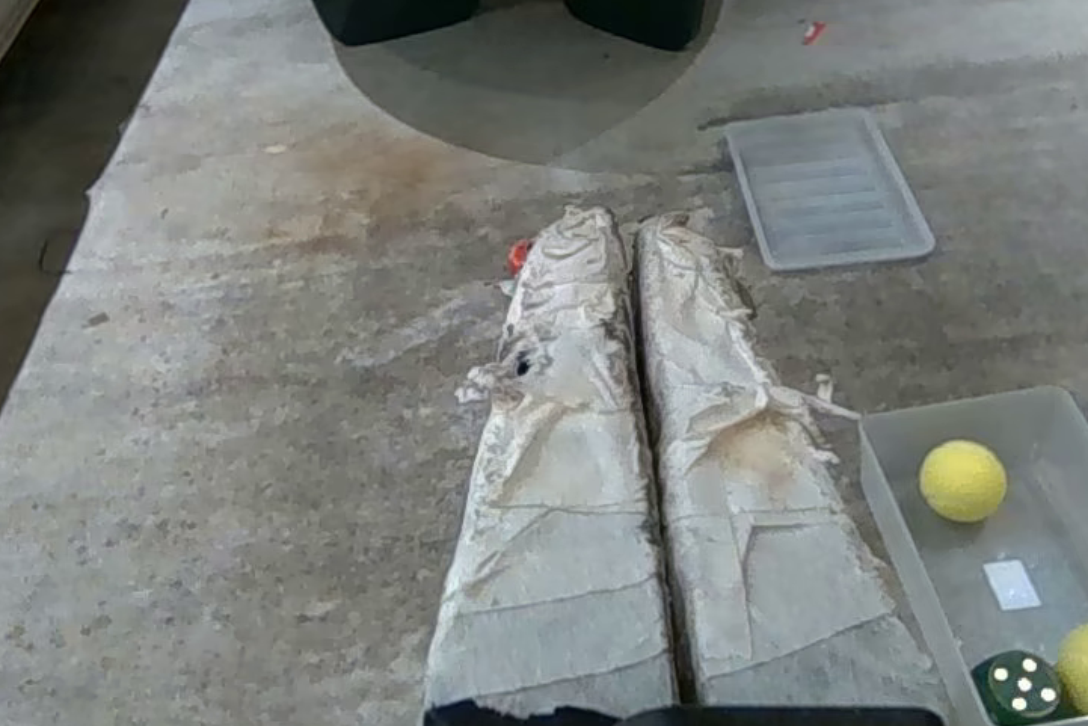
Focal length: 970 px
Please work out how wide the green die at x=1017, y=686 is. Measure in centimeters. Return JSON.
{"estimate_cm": 5.5}

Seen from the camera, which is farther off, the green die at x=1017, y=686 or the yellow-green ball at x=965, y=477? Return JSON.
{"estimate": "yellow-green ball"}

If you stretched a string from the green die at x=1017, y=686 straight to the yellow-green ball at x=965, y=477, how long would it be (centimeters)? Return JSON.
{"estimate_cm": 17.3}

